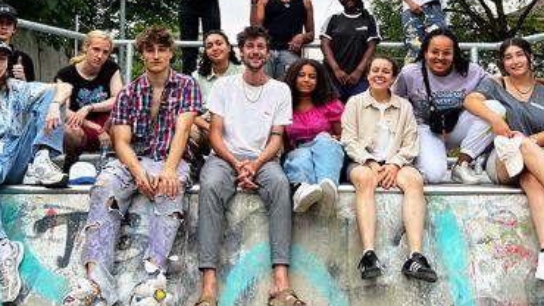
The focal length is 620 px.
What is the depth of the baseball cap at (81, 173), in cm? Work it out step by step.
Edge pixels: (68, 173), (97, 173)
Physical size ≈ 19.7 cm
Apparent size = 97 − 68 = 29 px
Depth = focal length × physical size ÷ apparent size = 620 × 19.7 ÷ 29 = 421.2 cm
